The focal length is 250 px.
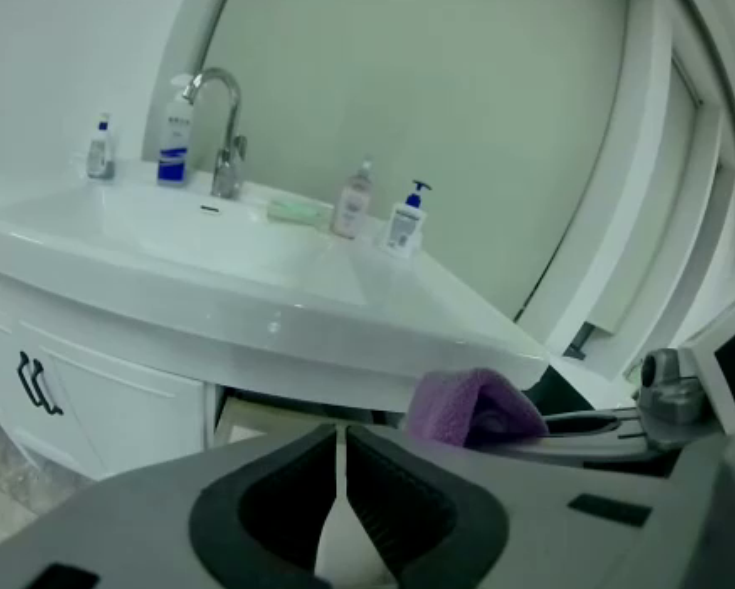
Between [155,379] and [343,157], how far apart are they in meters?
0.75

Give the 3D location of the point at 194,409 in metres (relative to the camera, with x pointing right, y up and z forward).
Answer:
(-0.206, -0.140, 0.248)

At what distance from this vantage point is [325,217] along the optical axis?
1.919 feet

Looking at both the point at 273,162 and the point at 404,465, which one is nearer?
the point at 404,465

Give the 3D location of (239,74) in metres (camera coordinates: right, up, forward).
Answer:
(-0.354, 0.652, 0.553)

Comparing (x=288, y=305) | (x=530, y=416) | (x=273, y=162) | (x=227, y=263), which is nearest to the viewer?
(x=530, y=416)

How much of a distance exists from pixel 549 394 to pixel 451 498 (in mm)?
739

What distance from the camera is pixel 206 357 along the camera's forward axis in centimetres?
21.8

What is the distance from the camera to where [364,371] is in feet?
0.85

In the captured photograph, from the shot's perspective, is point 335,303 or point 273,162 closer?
point 335,303

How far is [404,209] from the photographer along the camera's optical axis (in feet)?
1.72

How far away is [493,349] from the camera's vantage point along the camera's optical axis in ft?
0.76

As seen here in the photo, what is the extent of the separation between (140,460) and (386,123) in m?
1.02

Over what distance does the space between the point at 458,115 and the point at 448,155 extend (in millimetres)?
141

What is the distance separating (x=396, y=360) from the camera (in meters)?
0.21

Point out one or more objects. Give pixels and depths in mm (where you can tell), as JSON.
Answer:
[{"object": "cloth", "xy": [470, 406], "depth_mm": 106}, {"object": "white sink counter", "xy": [217, 238], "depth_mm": 458}, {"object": "dark handle", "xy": [37, 381]}, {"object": "open drawer", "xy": [286, 421]}]

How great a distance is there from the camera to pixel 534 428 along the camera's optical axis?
126mm

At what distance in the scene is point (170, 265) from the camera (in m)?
0.15
